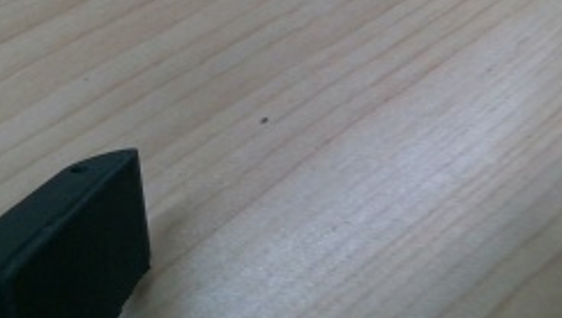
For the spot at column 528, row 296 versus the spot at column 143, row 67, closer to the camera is the spot at column 528, row 296.
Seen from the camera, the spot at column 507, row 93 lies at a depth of 11.7 cm.
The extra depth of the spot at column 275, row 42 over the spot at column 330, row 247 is 2.4 cm.
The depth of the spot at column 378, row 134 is 11.5 cm.
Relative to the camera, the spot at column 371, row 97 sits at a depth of 11.9 cm.
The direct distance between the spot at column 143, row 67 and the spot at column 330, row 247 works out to 6.5 cm.
